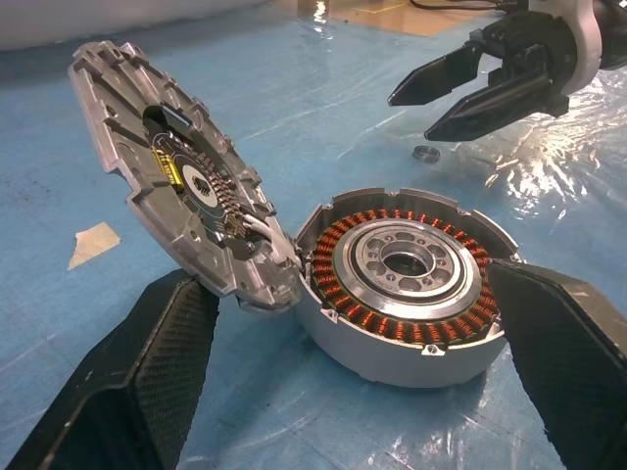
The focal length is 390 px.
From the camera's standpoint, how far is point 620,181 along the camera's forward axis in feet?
0.871

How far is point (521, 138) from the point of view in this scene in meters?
0.319

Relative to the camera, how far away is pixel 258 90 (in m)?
0.401

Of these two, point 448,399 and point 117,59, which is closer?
point 117,59

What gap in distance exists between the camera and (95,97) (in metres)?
0.091

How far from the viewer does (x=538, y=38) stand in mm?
235

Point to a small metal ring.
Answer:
[425,154]

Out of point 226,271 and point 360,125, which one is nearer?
point 226,271

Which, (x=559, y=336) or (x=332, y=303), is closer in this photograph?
(x=559, y=336)

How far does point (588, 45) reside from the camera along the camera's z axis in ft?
0.733

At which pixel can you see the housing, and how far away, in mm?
(408, 280), 152 mm

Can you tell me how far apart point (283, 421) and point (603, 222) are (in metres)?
0.220

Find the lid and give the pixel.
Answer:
(181, 191)

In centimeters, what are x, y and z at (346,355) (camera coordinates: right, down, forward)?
(1.1, 4.2, 13.8)

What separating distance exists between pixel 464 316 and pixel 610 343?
0.079 metres

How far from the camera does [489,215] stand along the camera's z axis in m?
0.232

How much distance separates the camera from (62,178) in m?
0.260

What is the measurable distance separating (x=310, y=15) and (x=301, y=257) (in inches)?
28.65

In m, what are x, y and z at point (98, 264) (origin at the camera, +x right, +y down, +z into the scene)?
(-0.110, 0.013, 0.193)
